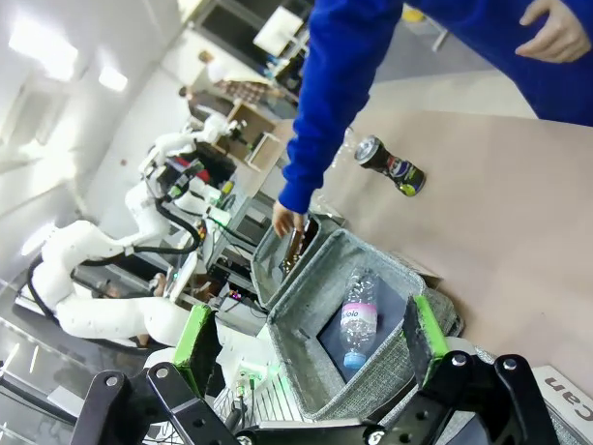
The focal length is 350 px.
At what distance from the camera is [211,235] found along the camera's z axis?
2297mm

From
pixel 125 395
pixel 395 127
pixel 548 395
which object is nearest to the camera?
pixel 125 395

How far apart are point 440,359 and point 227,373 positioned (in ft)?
3.303

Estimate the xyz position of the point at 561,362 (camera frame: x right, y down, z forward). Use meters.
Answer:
(0.266, 0.140, 0.262)

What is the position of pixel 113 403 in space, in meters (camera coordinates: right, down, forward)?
(-0.052, 0.051, 0.081)

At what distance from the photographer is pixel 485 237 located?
0.438m

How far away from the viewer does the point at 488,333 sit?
0.361 m

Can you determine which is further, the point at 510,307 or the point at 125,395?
the point at 510,307

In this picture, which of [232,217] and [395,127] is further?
[232,217]

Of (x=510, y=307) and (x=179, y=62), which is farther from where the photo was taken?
(x=179, y=62)

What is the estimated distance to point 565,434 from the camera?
0.687ft

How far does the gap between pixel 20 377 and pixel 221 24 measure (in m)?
5.264

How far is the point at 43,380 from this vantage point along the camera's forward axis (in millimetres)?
2178

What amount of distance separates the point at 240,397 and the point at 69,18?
3196mm

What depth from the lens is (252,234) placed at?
8.061ft

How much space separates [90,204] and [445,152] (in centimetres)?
511.5

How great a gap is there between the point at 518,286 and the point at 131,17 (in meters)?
4.253

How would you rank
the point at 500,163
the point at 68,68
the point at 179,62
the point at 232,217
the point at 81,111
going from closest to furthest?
the point at 500,163, the point at 232,217, the point at 68,68, the point at 81,111, the point at 179,62

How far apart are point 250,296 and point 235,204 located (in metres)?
0.655

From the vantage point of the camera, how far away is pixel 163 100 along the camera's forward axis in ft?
15.450

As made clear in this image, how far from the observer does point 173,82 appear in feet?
15.510

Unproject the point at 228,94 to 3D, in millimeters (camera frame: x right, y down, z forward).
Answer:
(-946, -1790, 4641)

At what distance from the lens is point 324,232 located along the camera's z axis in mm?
699
